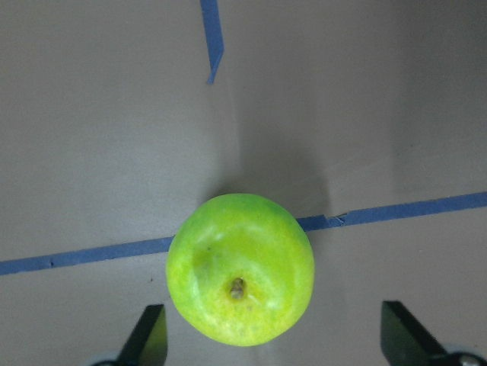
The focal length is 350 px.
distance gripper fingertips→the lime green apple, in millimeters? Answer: Approx. 28 millimetres
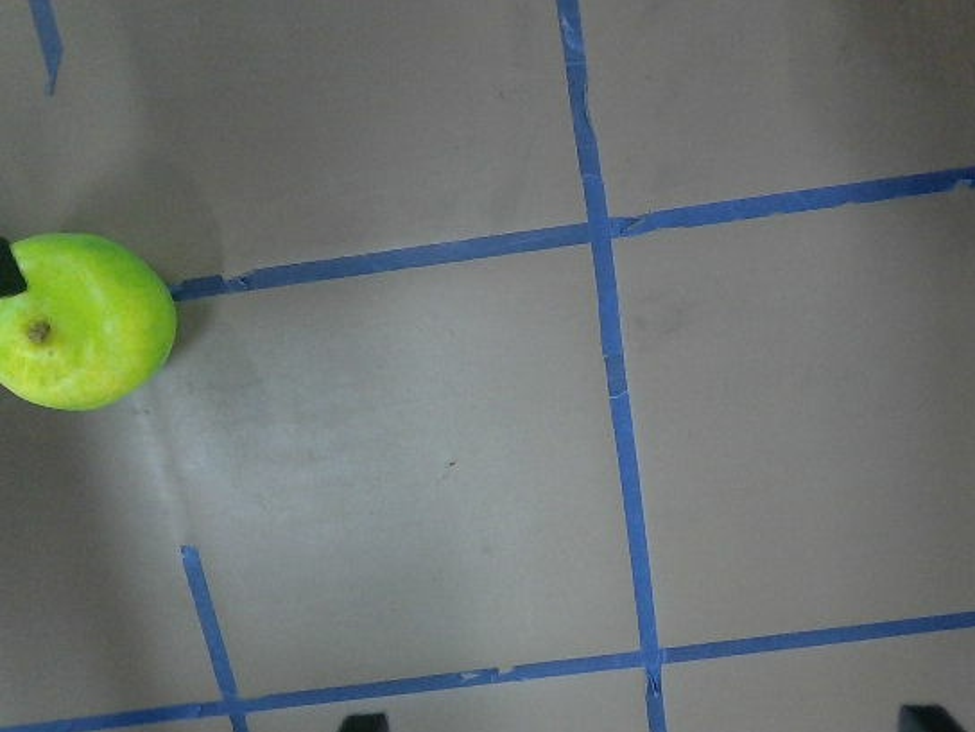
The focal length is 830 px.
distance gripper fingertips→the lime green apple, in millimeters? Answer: Approx. 317 millimetres
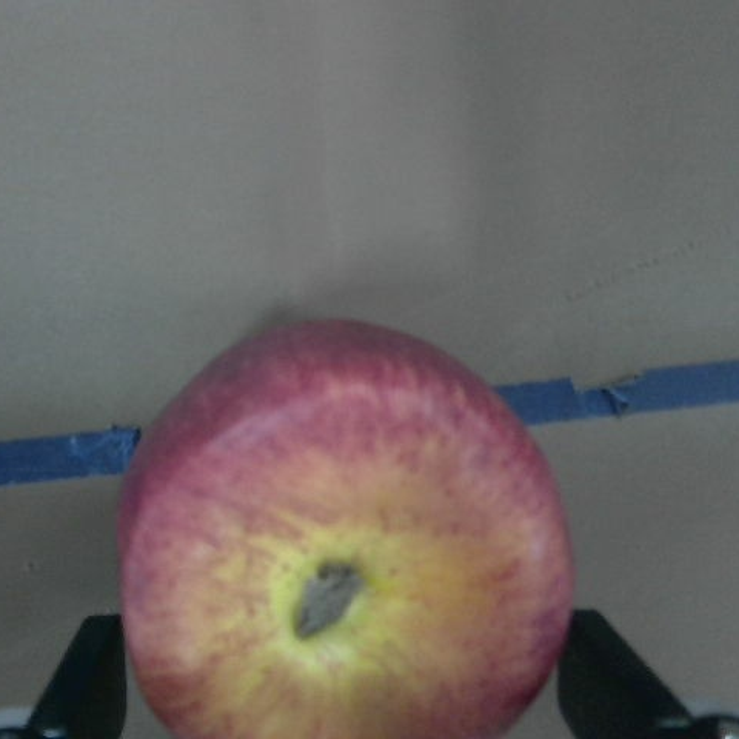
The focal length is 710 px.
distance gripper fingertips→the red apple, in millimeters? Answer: Approx. 62 millimetres
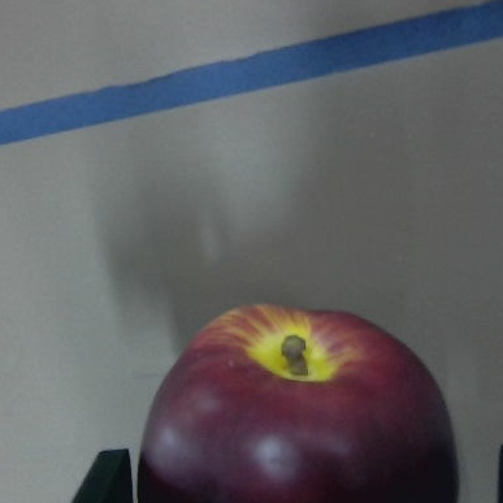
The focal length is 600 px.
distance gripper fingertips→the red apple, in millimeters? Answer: Approx. 38 millimetres
